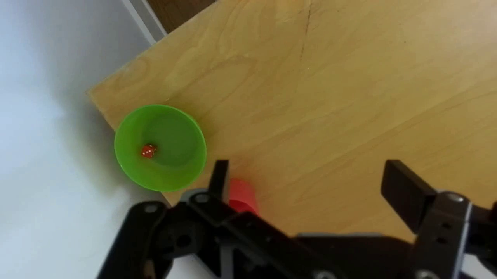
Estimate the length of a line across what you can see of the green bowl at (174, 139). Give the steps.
True size ≈ 12.0 cm
Edge pixels: (122, 121), (199, 175)
Apparent size = √((199 − 122)² + (175 − 121)²) = 94 px
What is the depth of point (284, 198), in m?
0.436
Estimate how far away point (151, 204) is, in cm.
10.8
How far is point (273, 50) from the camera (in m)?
0.374
